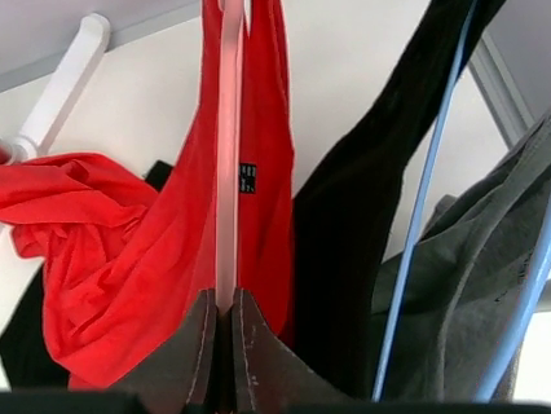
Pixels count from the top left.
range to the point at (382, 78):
56cm
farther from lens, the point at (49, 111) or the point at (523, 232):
The point at (49, 111)
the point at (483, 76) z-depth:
58cm
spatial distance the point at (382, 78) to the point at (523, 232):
33cm
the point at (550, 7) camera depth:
51cm
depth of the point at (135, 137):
55cm
